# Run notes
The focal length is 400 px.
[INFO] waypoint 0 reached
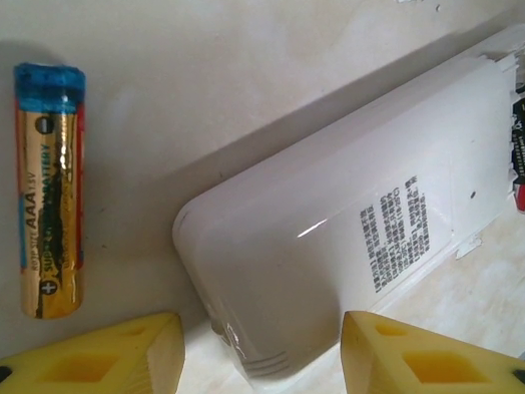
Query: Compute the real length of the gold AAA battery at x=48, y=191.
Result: My estimate is 4.3 cm.
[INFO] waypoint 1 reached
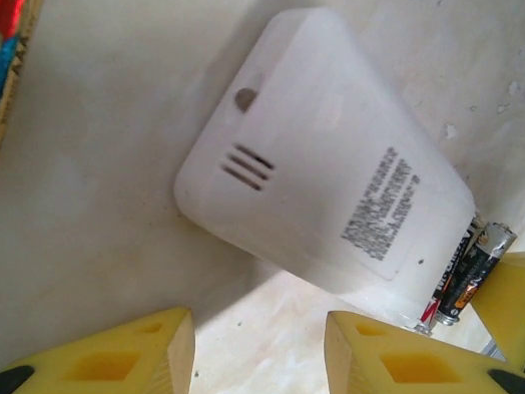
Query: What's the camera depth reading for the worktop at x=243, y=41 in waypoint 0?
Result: Its depth is about 8.2 cm.
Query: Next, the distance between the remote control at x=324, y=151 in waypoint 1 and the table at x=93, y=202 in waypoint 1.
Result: I'd say 4.8 cm.
